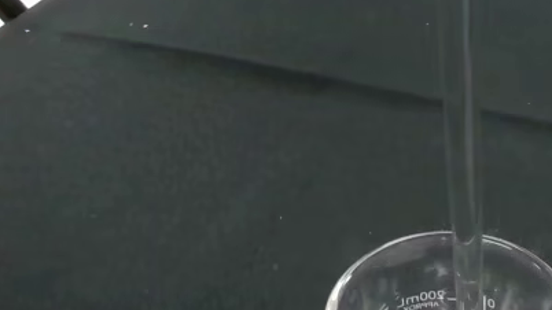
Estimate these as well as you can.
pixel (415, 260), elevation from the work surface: 9cm
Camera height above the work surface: 27cm
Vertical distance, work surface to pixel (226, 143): 0cm
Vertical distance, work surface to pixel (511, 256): 9cm
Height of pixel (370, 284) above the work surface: 9cm
